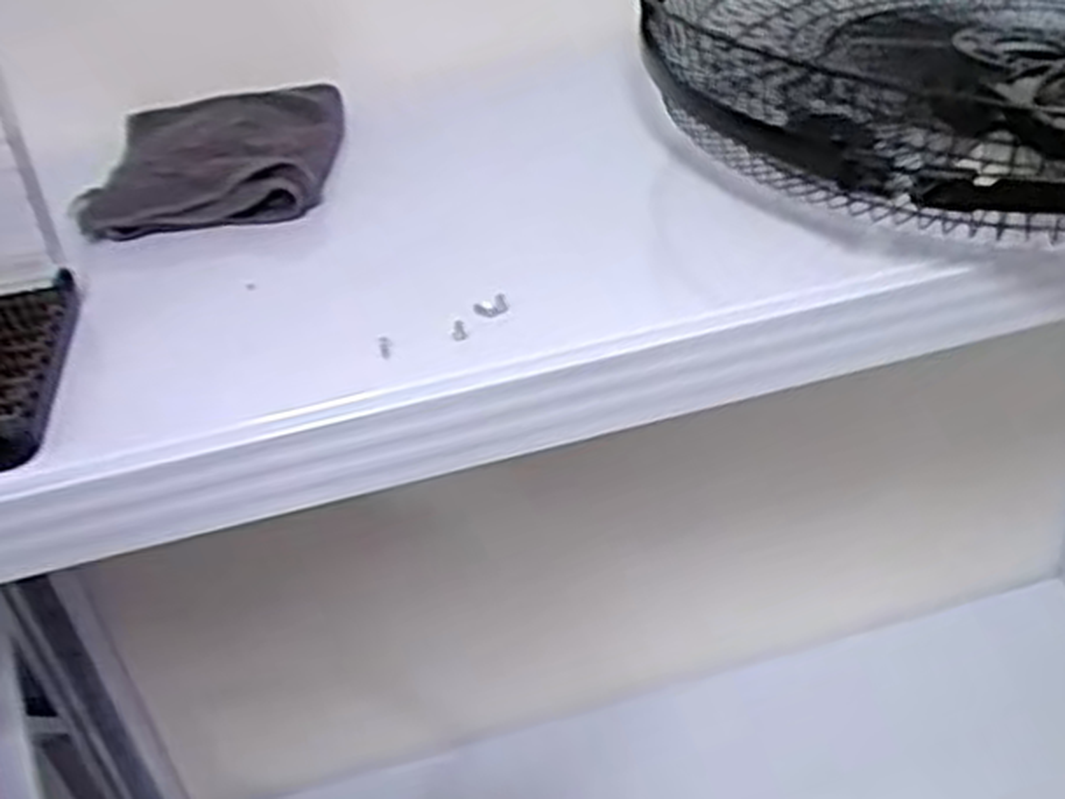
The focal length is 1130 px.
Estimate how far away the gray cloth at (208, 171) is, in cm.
76.6
